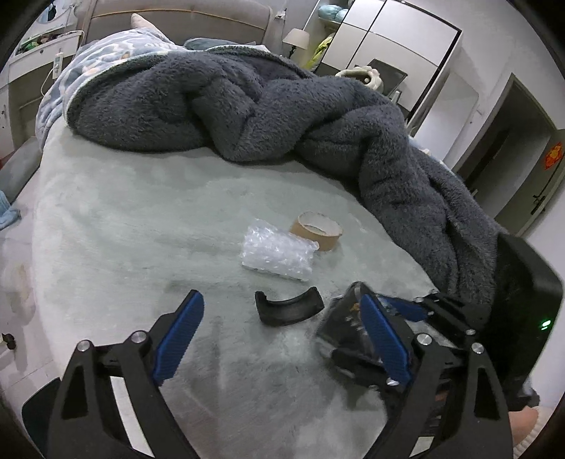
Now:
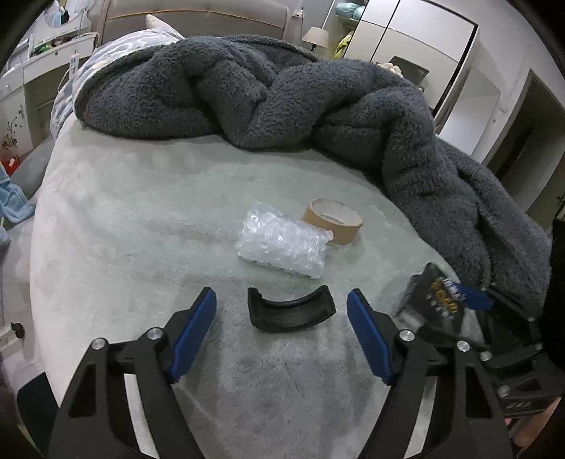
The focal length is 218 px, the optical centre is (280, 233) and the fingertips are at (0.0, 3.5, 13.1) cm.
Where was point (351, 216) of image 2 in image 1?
[332, 227]
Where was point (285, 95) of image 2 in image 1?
[274, 114]
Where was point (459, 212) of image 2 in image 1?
[428, 218]
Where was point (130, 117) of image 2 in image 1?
[127, 131]
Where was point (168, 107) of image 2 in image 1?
[165, 122]
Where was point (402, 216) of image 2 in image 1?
[376, 222]
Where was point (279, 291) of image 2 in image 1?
[277, 292]
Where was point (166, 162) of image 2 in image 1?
[165, 176]
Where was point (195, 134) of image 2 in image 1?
[187, 147]
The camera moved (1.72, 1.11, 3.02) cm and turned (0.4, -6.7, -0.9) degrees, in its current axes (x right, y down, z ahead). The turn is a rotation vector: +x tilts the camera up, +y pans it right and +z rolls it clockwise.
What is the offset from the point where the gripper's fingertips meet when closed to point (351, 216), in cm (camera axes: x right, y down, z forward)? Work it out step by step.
In image 1: (332, 227)
Lens distortion: small
Without the rotation = (332, 227) rotated by (-0.4, 6.7, 0.9) degrees = (360, 229)
Parallax in y = 229 − 216 = 13 px
Pixels from centre = 229 − 233 = -4 px
Depth = (focal length × move down − pixels from centre × move ahead) ÷ parallax = (218 × 1.11 − (-4) × 3.02) ÷ 13 = (241.98 − (-12.08)) ÷ 13 = 254.06 ÷ 13 = 19.5 cm
Right of the camera ≈ 6.6 cm
Down from the camera ≈ -1.6 cm
From the fingertips = (right, down, depth) − fingertips = (6.6, -1.6, 19.5) − (0.0, 3.5, 13.1) = (6.6, -5.1, 6.4) cm
Between the fingers? no
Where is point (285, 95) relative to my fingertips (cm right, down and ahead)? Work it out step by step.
In image 1: (274, 114)
Lens distortion: too large to triangulate
Depth ≈ 22.3 cm
Right of the camera ≈ 0.7 cm
Down from the camera ≈ -16.6 cm
From the fingertips = (right, down, depth) − fingertips = (0.7, -16.6, 22.3) − (0.0, 3.5, 13.1) = (0.7, -20.1, 9.2) cm
Between the fingers? no
